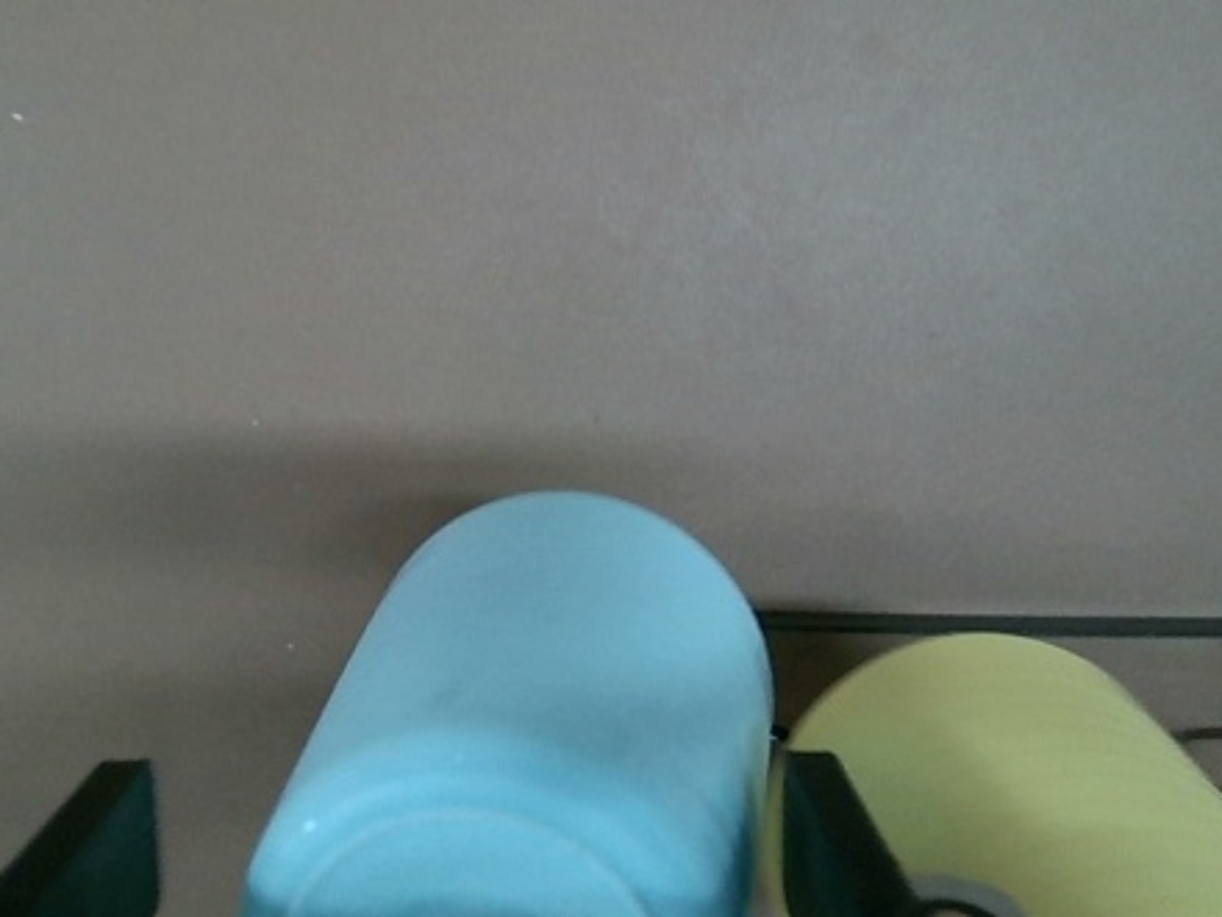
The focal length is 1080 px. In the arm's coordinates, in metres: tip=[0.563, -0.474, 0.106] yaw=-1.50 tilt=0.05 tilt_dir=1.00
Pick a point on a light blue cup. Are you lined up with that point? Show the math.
Light blue cup: pixel (512, 837)
Where the gripper would land: (474, 777)
Gap right in the image ≈ 0.009 m
Gap up in the image ≈ 0.007 m, after correcting for the viewing angle (in raw pixels, the point is below the landing spot)
Image right, in the arm's axes = (cos(yaw), sin(yaw)) = (cos(-1.50), sin(-1.50)) = (0.071, -0.997)
Image up, in the arm's axes = (-sin(yaw), cos(yaw)) = (0.997, 0.071)
Move = gap right × image right + gap up × image up = 0.009 × (0.071, -0.997) + 0.007 × (0.997, 0.071) = (0.008, -0.008) m
New position = tip + move = (0.563, -0.474) + (0.008, -0.008) = (0.571, -0.482) m
Length of the move = √(0.008² + (-0.008)²) = 0.011 m
Lined up (within 0.02 m)? 0.011 < 0.02, so yes
